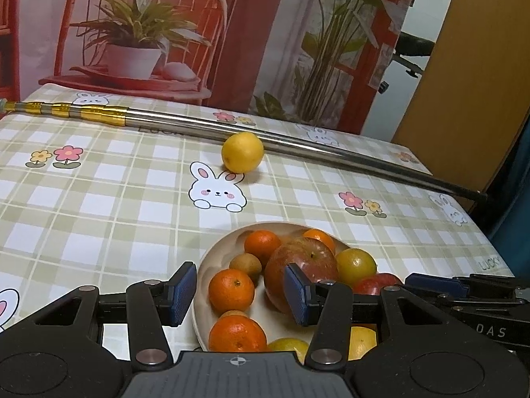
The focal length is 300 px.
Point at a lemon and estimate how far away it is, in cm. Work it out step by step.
Pixel: (243, 149)
Opposite edges: (222, 159), (263, 145)
Size in the image = √((263 − 222)² + (159 − 145)²) = 43 px
True size ≈ 5.8 cm
Distance = focal length × true size / size in the image = 300 × 5.8 / 43 = 40.5 cm
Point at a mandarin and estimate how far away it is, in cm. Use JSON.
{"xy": [234, 334], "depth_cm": 17.4}
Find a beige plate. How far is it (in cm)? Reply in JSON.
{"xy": [276, 325], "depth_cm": 23.8}
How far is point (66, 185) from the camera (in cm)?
30.7
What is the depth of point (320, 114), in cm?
84.2
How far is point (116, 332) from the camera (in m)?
0.200
